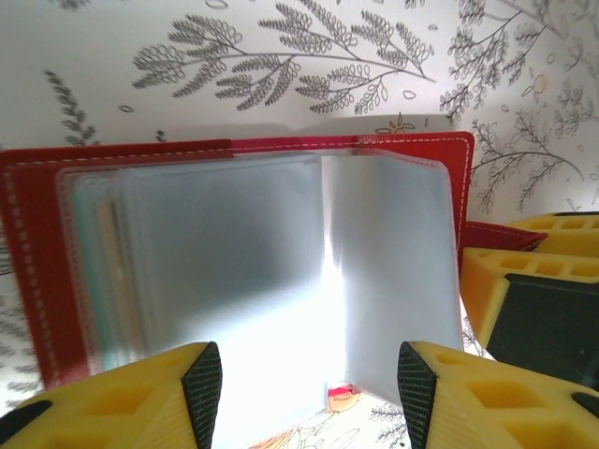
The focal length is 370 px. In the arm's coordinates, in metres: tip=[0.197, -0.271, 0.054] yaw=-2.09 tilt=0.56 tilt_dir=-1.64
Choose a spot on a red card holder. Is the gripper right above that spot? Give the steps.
Red card holder: pixel (30, 186)
Going straight down, the gripper lands at: (263, 313)
Gap right in the picture ≈ -0.058 m
Gap up in the picture ≈ 0.044 m
Picture right, in the arm's axes = (cos(yaw), sin(yaw)) = (cos(-2.09), sin(-2.09)) = (-0.496, -0.868)
Picture up, in the arm's axes = (-sin(yaw), cos(yaw)) = (0.868, -0.496)
Move = gap right · picture right + gap up · picture up = -0.058 · (-0.496, -0.868) + 0.044 · (0.868, -0.496) = (0.067, 0.029) m
Goal = tip + move = (0.197, -0.271) + (0.067, 0.029) = (0.264, -0.242) m
Distance to move = √(0.067² + 0.029²) = 0.073 m
Lined up (within 0.02 m)? 0.073 ≥ 0.02, so no
